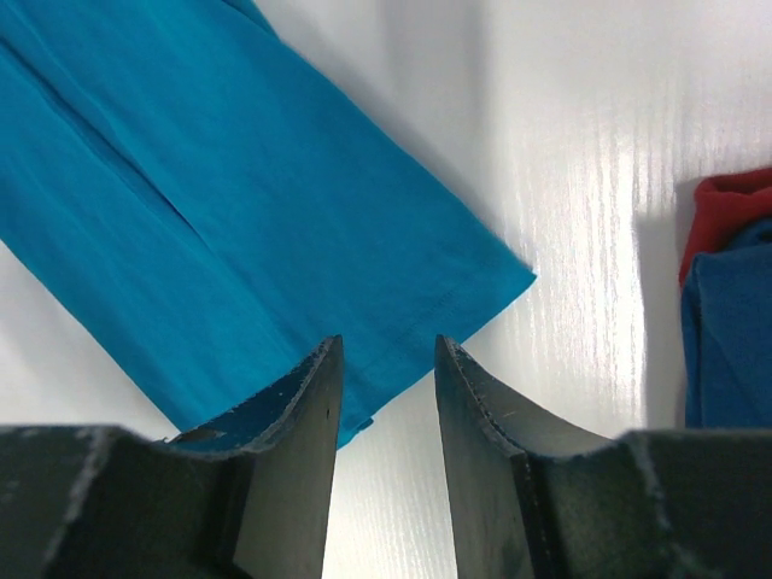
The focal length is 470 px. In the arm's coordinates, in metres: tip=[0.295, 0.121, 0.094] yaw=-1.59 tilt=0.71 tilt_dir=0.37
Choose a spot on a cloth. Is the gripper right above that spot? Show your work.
Cloth: pixel (208, 204)
Spot straight below the gripper: (430, 287)
Error right in the image ≈ -0.115 m
Error up in the image ≈ 0.036 m
Image right, in the arm's axes = (cos(yaw), sin(yaw)) = (cos(-1.59), sin(-1.59)) = (-0.019, -1.000)
Image up, in the arm's axes = (-sin(yaw), cos(yaw)) = (1.000, -0.019)
Move = error right * image right + error up * image up = -0.115 * (-0.019, -1.000) + 0.036 * (1.000, -0.019) = (0.038, 0.114) m
Goal = tip + move = (0.295, 0.121) + (0.038, 0.114) = (0.333, 0.235) m
Length of the move = sqrt(0.038^2 + 0.114^2) = 0.120 m
Lined up (within 0.02 m)? 0.120 >= 0.02, so no
